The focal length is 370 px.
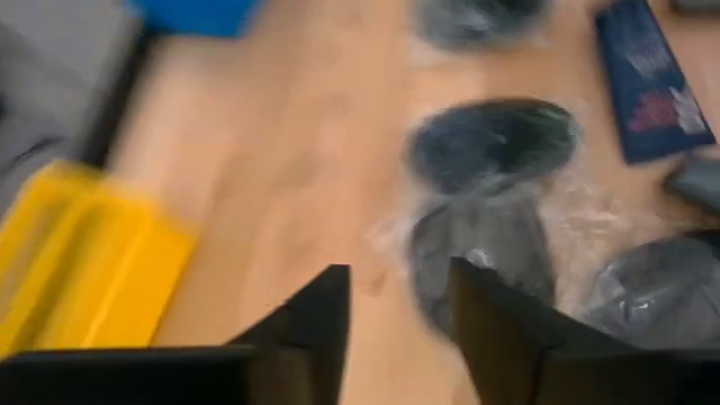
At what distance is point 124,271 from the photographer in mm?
213

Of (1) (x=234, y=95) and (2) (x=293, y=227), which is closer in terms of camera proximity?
(2) (x=293, y=227)

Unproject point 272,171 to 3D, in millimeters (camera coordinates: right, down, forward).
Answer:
(-65, -26, 262)

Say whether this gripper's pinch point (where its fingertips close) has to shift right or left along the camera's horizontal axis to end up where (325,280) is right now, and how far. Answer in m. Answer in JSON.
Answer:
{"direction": "left", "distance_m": 0.019}

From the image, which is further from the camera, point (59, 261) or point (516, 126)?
point (59, 261)

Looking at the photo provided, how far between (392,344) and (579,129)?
16.8 centimetres

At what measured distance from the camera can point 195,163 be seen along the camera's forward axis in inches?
11.11

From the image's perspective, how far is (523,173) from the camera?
0.709ft

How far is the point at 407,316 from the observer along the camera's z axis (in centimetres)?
20.9

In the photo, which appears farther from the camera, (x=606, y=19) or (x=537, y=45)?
(x=537, y=45)

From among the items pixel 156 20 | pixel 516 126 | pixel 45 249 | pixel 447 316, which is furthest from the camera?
pixel 156 20

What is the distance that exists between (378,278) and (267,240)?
3.21 inches

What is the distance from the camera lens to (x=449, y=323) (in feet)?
0.663

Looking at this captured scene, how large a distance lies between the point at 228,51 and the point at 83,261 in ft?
0.666

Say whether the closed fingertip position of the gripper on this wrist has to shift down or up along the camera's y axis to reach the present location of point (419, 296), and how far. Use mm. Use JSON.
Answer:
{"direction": "down", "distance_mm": 33}

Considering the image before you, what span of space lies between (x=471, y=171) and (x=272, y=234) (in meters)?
0.136

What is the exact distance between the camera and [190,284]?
0.251m

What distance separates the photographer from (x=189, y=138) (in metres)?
0.291

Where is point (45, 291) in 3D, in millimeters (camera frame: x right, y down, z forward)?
(-230, 61, 261)

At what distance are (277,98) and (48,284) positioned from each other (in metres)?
0.215

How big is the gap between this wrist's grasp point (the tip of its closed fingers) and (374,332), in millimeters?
115

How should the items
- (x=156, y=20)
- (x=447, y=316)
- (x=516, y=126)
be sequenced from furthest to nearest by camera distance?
(x=156, y=20)
(x=516, y=126)
(x=447, y=316)

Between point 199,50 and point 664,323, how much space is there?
37.9 cm

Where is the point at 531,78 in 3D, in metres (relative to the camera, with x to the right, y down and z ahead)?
(0.108, -0.083, 0.233)

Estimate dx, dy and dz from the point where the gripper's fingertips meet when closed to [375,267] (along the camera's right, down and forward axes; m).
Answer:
(-0.003, 0.018, 0.113)

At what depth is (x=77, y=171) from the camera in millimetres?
297

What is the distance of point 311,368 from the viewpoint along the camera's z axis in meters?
0.062
